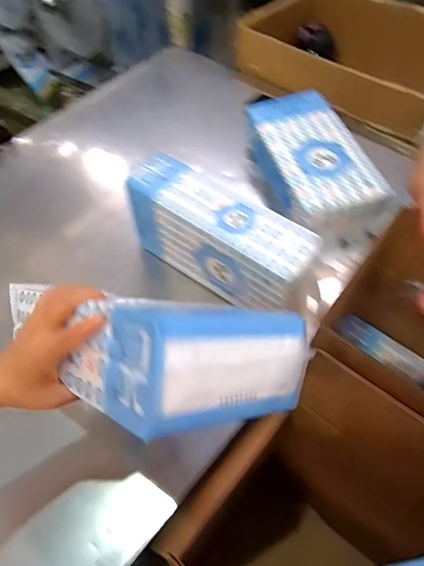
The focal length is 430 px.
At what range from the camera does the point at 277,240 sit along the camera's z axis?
0.60 metres

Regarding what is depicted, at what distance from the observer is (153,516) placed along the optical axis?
0.55 metres

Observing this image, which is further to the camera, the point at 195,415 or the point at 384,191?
the point at 384,191

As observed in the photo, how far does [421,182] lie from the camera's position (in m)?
0.60

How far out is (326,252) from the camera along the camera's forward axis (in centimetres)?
74.7

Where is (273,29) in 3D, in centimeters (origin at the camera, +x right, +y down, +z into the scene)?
(17.6, -72.4, 122.3)

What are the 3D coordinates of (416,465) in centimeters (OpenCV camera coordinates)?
(26.3, 23.5, 55.1)

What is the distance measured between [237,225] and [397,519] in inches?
17.31

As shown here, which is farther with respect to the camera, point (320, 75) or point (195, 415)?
point (320, 75)

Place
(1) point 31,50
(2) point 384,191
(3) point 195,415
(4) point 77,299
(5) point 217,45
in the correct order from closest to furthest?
(3) point 195,415 < (4) point 77,299 < (2) point 384,191 < (5) point 217,45 < (1) point 31,50

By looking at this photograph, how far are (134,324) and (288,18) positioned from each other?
1216mm

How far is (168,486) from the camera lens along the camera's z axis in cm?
67.6

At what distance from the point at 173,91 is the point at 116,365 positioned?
118.5 cm

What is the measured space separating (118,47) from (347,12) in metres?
1.08

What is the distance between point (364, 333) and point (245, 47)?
779 millimetres

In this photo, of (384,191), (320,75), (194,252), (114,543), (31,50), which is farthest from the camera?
(31,50)

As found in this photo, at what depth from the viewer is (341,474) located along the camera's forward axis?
0.61 metres

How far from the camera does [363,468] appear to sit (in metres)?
0.59

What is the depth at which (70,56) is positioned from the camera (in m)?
2.19

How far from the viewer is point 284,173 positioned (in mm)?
772

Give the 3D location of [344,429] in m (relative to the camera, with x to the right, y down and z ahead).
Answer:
(0.191, 0.211, 0.618)

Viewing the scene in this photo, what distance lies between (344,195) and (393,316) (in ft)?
0.75

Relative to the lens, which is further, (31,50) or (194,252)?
(31,50)
